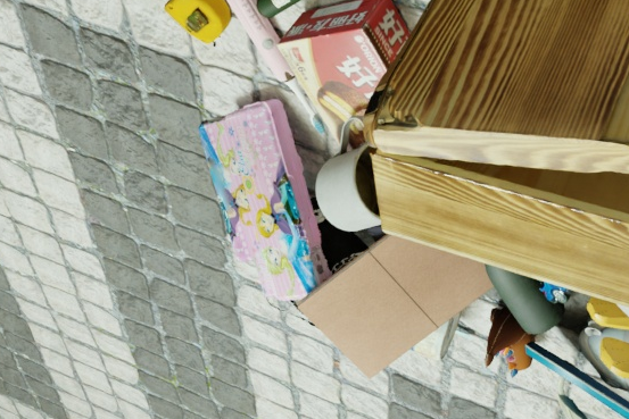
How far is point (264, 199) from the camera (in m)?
1.204
